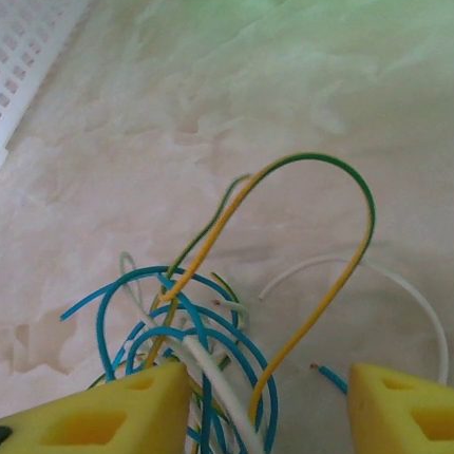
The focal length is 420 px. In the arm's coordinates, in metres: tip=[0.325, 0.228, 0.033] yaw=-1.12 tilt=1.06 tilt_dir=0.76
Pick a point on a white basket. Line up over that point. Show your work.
White basket: at (0, 22)
Spot straight below the gripper: (310, 397)
Gap right in the image: about -0.157 m
Gap up in the image: about 0.205 m
Image right, in the arm's axes = (cos(yaw), sin(yaw)) = (cos(-1.12), sin(-1.12)) = (0.436, -0.900)
Image up, in the arm's axes = (-sin(yaw), cos(yaw)) = (0.900, 0.436)
Move = gap right * image right + gap up * image up = -0.157 * (0.436, -0.900) + 0.205 * (0.900, 0.436) = (0.116, 0.231) m
New position = tip + move = (0.325, 0.228) + (0.116, 0.231) = (0.441, 0.459) m
Length of the move = sqrt(0.116^2 + 0.231^2) = 0.258 m
Lined up before the move (within 0.02 m)? 0.258 >= 0.02, so no
